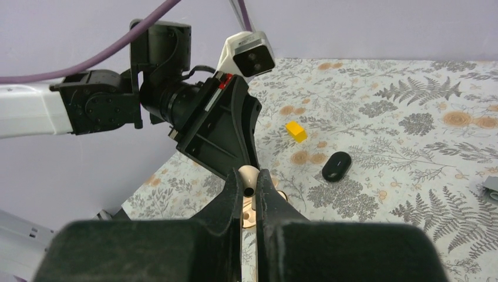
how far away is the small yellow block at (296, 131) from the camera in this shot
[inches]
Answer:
roughly 22.4 inches
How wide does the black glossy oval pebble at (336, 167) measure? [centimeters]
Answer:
roughly 3.8 centimeters
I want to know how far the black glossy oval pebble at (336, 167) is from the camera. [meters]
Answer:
roughly 0.455 meters
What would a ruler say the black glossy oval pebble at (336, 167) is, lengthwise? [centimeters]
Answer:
roughly 6.4 centimeters
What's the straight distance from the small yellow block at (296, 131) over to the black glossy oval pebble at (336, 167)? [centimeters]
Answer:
roughly 14.4 centimeters
